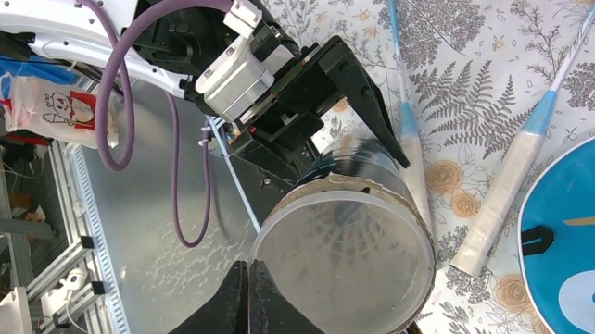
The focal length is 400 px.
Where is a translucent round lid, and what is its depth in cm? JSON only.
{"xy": [342, 246], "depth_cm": 16.0}
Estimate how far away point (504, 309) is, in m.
0.42
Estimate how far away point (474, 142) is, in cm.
45.2
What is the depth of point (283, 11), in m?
0.64
